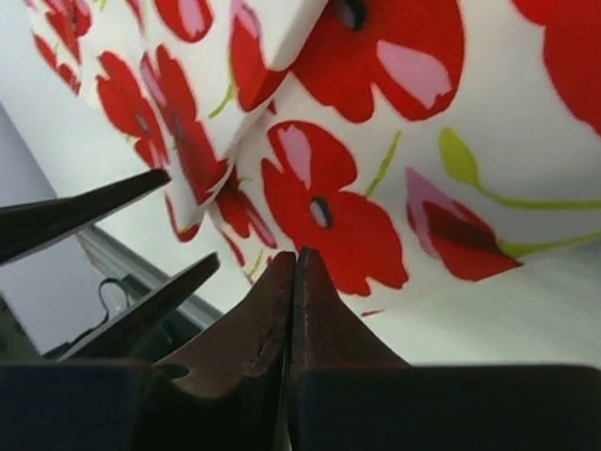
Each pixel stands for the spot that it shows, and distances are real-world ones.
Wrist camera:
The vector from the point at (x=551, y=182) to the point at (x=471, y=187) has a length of 0.020 m.
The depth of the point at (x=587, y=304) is 0.126 m.
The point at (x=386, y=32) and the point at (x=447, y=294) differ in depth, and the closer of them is the point at (x=386, y=32).
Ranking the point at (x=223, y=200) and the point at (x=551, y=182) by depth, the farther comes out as the point at (x=223, y=200).
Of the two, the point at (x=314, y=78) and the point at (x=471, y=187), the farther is the point at (x=314, y=78).
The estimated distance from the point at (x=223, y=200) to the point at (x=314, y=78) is 0.105 m.
